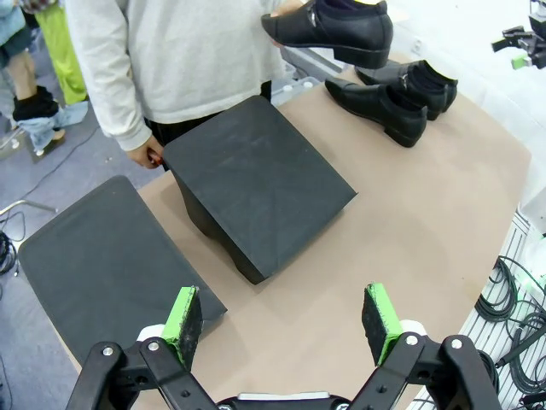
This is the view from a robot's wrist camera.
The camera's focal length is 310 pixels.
Estimate depth: pixel (86, 19). I need it in centimetres. Return JSON. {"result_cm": 38.0}
Depth reading at pixel (56, 367) in centimetres? Return JSON. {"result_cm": 104.1}
Estimate depth: pixel (472, 307). I need it in centimetres. Return JSON. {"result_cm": 46.5}
Estimate the real-world distance between pixel (264, 268) and pixel (472, 307). I need it in centimetres. Return JSON. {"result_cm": 39.4}
Can you tell if pixel (264, 268) is closer to the camera than pixel (152, 202)? Return JSON. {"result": true}
